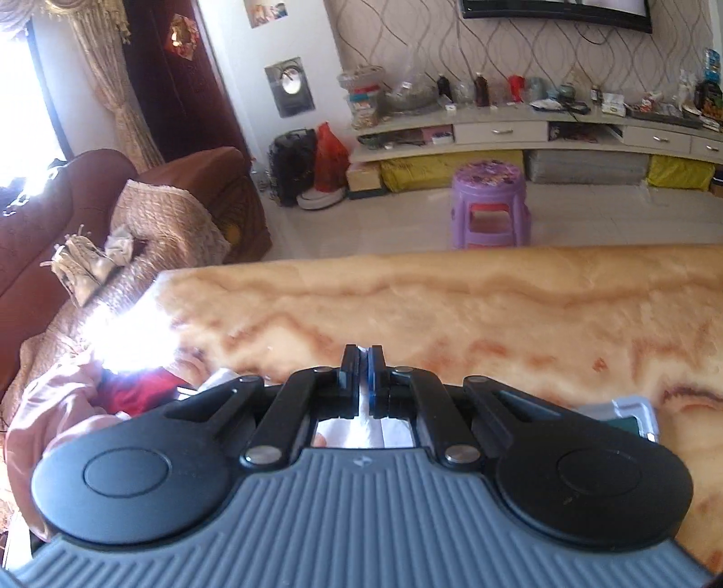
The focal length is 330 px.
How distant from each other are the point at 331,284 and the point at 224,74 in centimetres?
204.9

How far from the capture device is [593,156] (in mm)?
1330

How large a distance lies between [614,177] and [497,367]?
1.669 m

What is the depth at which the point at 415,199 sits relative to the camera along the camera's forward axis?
1666mm

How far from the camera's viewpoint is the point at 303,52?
5.195ft

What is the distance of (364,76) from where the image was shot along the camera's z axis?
1.517m

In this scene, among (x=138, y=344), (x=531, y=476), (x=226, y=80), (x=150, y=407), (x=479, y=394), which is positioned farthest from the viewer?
(x=226, y=80)

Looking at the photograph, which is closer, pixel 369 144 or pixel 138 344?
pixel 138 344

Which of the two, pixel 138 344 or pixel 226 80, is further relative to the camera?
pixel 226 80

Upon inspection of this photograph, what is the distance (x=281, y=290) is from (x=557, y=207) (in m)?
1.370

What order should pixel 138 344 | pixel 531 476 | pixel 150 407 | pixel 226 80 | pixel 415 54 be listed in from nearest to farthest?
1. pixel 531 476
2. pixel 150 407
3. pixel 138 344
4. pixel 415 54
5. pixel 226 80

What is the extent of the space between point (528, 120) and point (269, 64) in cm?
147.9

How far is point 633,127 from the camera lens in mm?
1148

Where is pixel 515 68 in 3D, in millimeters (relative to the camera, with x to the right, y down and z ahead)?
(810, -1147, 1429)

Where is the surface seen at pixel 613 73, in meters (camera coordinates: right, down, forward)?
(1.391, -1.160, 1.227)

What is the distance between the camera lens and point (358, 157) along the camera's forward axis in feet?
5.596

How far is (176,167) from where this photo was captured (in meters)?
1.254

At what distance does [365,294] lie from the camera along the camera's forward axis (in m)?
0.483

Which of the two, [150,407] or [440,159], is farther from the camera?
[440,159]

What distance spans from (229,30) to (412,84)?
3.994 ft

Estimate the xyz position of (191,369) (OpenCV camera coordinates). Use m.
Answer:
(-0.257, 0.130, 0.443)

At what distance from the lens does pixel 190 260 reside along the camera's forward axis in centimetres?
109.7

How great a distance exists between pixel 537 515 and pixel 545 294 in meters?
0.418
